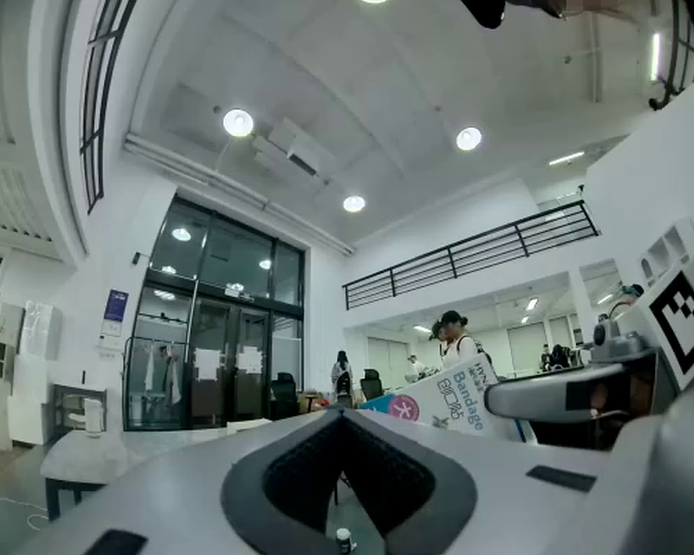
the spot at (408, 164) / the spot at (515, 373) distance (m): 7.07
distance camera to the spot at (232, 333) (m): 3.46
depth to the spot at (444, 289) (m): 4.09
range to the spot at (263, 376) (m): 3.61
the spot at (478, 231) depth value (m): 4.12
